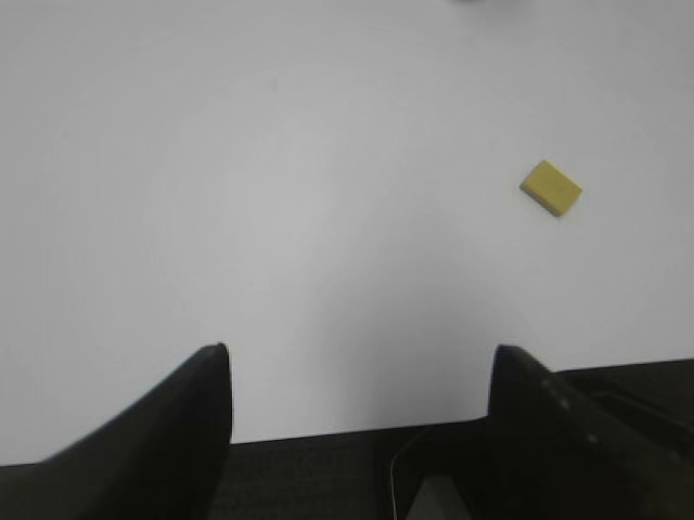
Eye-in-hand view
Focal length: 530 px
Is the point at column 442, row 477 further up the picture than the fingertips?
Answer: No.
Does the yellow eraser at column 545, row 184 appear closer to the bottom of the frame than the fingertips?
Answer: No.
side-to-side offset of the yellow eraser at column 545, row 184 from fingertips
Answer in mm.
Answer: Right: 122mm.
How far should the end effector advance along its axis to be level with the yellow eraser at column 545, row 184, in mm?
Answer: About 231mm.
